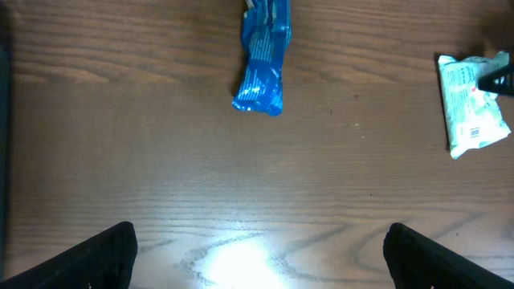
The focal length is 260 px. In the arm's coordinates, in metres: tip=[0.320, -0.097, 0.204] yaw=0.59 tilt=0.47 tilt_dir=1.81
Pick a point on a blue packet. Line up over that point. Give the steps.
Blue packet: at (267, 22)
Going straight down, the gripper lands at: (227, 170)
Error right in the image ≈ 0.041 m
Error up in the image ≈ 0.163 m
Image right, in the arm's axes = (cos(yaw), sin(yaw)) = (cos(0.59), sin(0.59)) = (0.831, 0.556)
Image up, in the arm's axes = (-sin(yaw), cos(yaw)) = (-0.556, 0.831)
Move = error right × image right + error up × image up = 0.041 × (0.831, 0.556) + 0.163 × (-0.556, 0.831) = (-0.057, 0.158) m
Goal = tip + move = (0.320, -0.097) + (-0.057, 0.158) = (0.263, 0.061) m
Distance to move = √((-0.057)² + 0.158²) = 0.168 m
Lined up already (within 0.02 m)? 0.168 ≥ 0.02, so no
